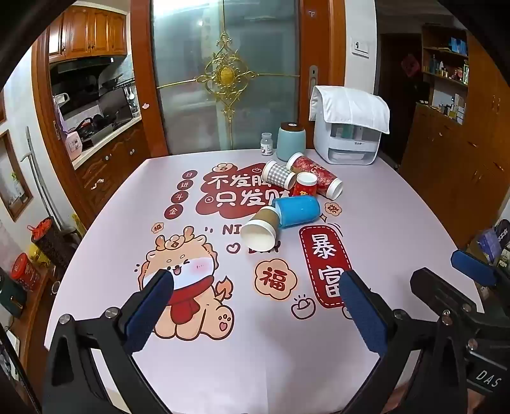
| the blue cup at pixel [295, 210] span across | 7 cm |
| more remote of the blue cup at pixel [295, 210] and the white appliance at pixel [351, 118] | the white appliance |
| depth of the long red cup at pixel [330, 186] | 51 cm |
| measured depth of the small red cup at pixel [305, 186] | 48 cm |
